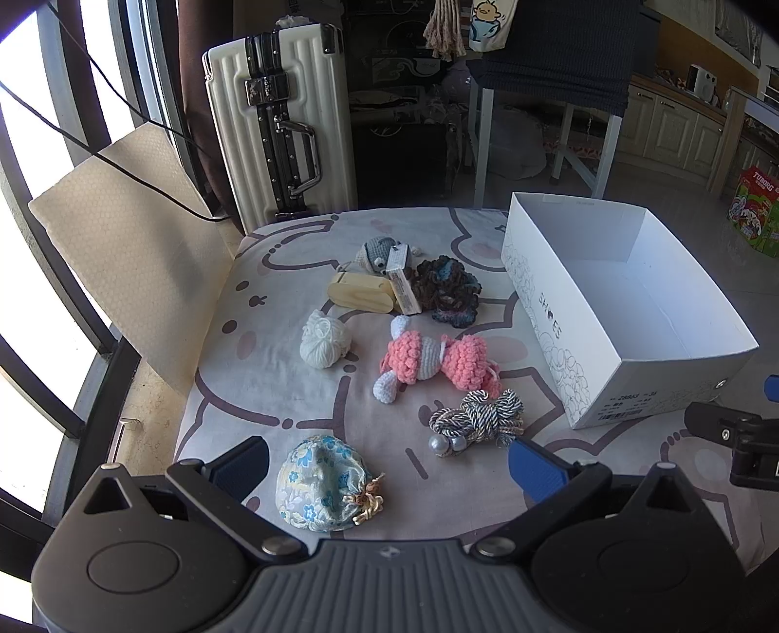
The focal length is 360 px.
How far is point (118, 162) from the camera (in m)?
0.320
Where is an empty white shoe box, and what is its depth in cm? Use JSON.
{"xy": [633, 312], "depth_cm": 46.0}
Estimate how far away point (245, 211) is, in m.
0.636
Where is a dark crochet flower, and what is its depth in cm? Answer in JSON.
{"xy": [448, 290], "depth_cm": 41.9}
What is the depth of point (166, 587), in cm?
4.3
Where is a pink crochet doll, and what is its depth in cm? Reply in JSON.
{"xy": [429, 361], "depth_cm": 36.8}
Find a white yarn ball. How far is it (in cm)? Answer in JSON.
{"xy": [324, 341], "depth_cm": 39.4}
